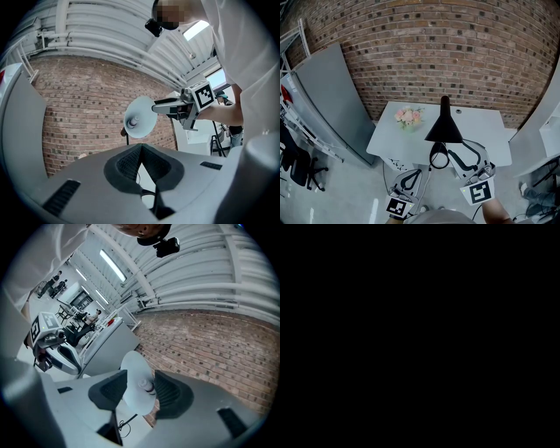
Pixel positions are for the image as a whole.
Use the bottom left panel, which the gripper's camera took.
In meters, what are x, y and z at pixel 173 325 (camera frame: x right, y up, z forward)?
(0.588, 0.180, 1.064)

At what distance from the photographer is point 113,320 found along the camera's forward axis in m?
1.004

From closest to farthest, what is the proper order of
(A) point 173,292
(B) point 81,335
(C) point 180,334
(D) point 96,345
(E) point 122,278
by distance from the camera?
(D) point 96,345
(C) point 180,334
(A) point 173,292
(B) point 81,335
(E) point 122,278

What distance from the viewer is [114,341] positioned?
0.894 meters

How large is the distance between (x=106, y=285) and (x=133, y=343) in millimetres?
3575

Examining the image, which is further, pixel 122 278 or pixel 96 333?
pixel 122 278

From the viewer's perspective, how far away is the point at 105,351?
84.9 centimetres

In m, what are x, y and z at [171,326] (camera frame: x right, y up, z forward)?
(0.560, 0.156, 1.061)

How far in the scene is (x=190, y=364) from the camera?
0.557 meters

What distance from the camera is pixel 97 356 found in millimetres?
797

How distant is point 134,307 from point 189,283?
6.154ft

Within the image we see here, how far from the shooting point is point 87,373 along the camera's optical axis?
74.3 centimetres

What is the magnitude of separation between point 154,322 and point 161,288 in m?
0.963

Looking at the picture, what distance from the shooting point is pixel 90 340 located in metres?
1.119

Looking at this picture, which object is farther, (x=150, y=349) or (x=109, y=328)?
(x=150, y=349)

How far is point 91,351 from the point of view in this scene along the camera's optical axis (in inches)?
31.44

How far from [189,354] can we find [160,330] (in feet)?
2.202

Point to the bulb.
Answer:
(146, 385)
